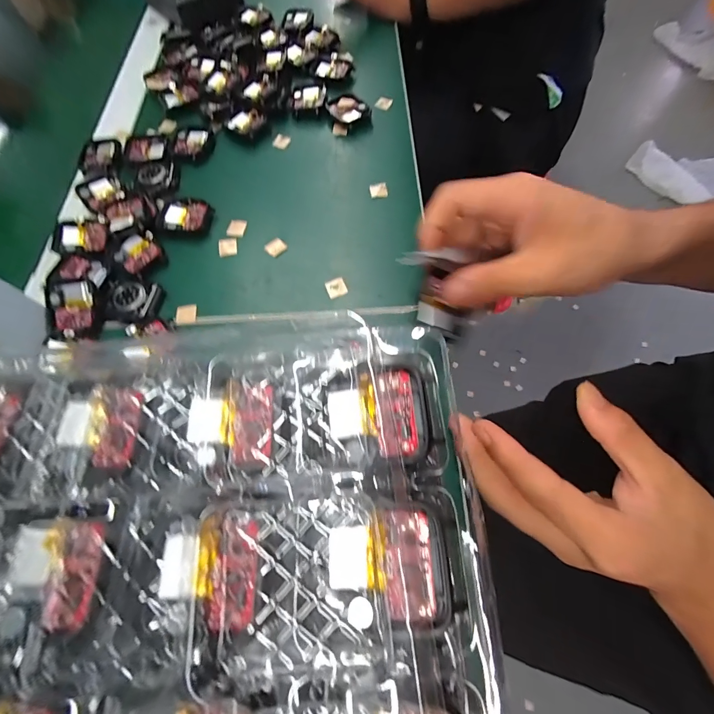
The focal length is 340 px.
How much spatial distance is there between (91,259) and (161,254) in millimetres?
57

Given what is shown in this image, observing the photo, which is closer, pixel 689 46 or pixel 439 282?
pixel 439 282

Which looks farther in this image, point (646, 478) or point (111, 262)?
point (111, 262)

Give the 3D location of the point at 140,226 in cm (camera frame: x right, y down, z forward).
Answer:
(-18.2, -11.0, 28.8)

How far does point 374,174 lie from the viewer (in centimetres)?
35.0

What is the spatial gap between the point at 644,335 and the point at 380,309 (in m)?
0.364

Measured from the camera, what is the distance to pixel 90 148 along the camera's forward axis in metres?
0.343

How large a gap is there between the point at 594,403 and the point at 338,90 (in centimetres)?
38.6

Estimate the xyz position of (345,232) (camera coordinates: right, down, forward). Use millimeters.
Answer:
(-11, -119, 329)

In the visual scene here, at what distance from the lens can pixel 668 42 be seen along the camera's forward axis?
4.794 ft

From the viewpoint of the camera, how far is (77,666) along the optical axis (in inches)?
3.94

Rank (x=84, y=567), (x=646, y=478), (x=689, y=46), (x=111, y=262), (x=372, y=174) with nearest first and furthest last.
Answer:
(x=84, y=567), (x=646, y=478), (x=111, y=262), (x=372, y=174), (x=689, y=46)

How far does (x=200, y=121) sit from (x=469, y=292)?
34.9 centimetres

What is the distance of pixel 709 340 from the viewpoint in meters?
0.389

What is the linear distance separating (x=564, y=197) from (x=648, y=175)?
4.904 feet

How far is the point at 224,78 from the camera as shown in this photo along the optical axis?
1.201 feet

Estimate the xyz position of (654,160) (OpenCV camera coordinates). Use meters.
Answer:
(1.056, -0.699, 1.218)

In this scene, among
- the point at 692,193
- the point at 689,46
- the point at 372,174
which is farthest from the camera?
the point at 689,46

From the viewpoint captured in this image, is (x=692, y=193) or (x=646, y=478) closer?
(x=646, y=478)

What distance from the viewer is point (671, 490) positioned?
17.0 cm

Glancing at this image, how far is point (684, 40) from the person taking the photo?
4.793 ft

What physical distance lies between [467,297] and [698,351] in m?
0.375

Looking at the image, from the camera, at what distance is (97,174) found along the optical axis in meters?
0.328
